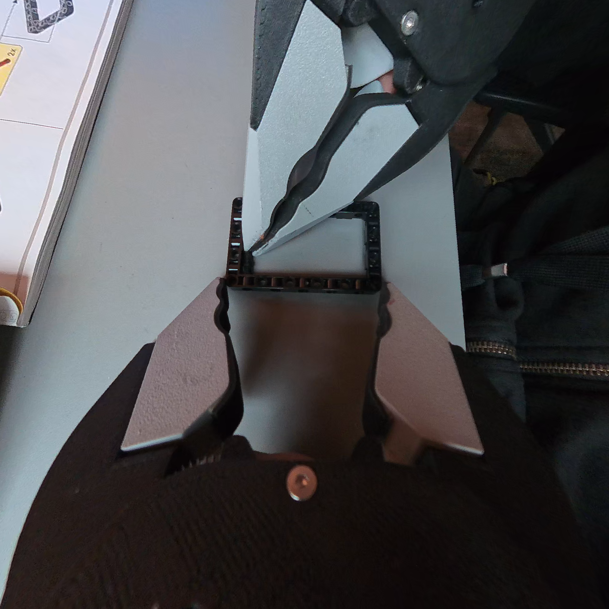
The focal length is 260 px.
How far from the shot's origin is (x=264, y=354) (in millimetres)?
145

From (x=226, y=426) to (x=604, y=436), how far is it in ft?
0.593

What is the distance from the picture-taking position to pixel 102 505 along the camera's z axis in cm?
5.0

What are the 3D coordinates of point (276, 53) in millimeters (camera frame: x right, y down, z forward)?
(-10, -86, 87)

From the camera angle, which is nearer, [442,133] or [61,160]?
[442,133]

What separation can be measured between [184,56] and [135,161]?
0.088 meters

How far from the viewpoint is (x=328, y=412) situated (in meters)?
0.142

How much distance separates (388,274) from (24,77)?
0.852 feet

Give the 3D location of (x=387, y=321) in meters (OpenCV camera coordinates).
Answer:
(0.033, 0.007, 0.101)

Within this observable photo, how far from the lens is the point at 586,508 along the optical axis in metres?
0.132

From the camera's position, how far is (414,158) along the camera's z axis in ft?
0.399

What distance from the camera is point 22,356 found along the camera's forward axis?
135 millimetres

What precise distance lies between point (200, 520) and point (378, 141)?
14.0 cm

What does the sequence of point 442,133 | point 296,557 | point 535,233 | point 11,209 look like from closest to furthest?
point 296,557 → point 442,133 → point 11,209 → point 535,233

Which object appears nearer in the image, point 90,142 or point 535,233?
point 90,142

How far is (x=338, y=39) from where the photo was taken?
0.287 feet

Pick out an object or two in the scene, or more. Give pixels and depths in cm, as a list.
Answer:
- grey table (148, 230): 15.3 cm

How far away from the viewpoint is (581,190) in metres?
0.177
